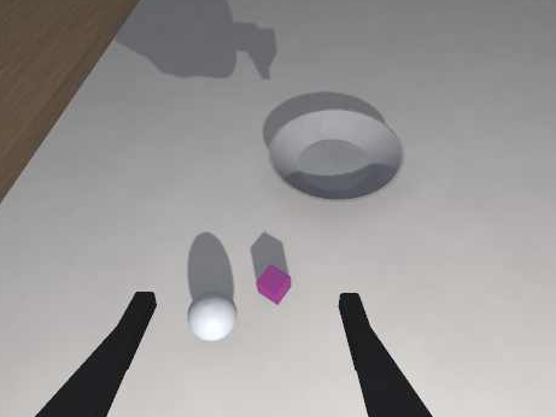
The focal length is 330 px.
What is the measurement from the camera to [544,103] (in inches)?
16.78

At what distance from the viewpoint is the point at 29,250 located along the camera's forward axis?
0.335 meters

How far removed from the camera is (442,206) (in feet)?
1.110

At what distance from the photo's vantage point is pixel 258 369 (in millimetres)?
254

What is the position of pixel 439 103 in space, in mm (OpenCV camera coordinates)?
(213, -139, 439)

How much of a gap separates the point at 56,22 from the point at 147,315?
2.804m

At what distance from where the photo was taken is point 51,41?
2009mm

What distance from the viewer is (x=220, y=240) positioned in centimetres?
32.9

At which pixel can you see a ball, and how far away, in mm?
(212,315), 244 mm

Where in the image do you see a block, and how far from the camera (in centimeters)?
(274, 285), 27.3 centimeters

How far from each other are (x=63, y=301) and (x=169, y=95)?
321 mm

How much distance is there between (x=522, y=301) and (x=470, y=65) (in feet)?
1.193

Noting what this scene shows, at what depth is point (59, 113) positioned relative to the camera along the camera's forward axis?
1546mm

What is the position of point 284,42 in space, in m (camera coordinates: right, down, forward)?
(0.010, -0.281, 0.561)

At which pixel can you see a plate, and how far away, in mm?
(335,154), 387 mm

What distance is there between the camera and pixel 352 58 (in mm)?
518
